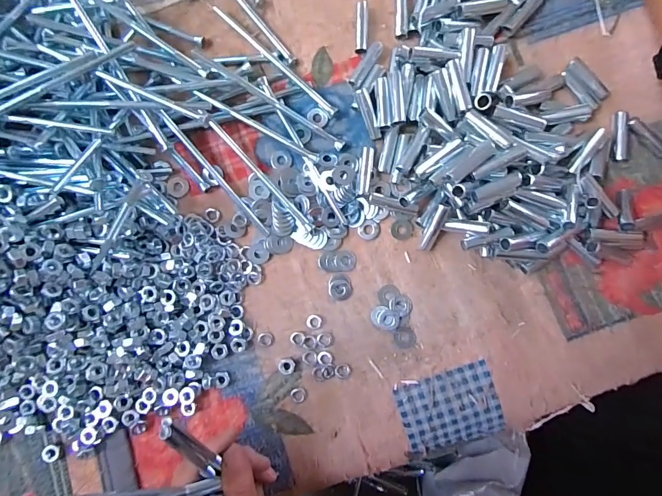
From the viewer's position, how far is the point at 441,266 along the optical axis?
341 millimetres

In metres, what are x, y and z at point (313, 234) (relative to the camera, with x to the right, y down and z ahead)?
(-0.016, -0.012, 0.345)

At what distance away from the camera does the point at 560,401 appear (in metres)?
0.336

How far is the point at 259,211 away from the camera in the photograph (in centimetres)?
34.6

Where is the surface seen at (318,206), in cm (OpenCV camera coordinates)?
(-1.1, -3.6, 34.1)

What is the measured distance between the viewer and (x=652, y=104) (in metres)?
0.343

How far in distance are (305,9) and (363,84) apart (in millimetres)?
91

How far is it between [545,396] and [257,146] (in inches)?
13.16

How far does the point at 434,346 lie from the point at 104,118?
1.134 ft

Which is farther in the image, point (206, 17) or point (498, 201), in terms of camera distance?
point (206, 17)

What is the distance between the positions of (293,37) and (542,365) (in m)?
0.365

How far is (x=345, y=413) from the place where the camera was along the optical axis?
33.3 cm

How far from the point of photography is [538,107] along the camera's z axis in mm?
345

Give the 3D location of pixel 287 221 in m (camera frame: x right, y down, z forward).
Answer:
(-0.039, -0.024, 0.347)

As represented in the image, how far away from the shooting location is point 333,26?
1.155 ft

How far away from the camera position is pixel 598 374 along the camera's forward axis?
333mm

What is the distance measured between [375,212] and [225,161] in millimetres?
142

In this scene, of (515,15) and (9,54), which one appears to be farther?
(515,15)

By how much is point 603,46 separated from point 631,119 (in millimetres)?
72

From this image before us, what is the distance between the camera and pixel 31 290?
29.7 centimetres

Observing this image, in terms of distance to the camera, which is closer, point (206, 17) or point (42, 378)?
point (42, 378)
